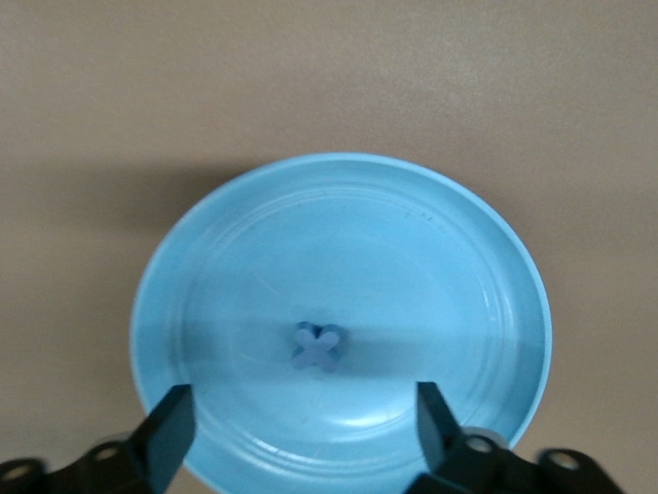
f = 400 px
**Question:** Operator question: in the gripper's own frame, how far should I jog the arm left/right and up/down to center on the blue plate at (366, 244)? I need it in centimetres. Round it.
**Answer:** 3 right, then 6 up

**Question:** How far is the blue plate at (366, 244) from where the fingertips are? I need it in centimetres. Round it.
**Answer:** 7

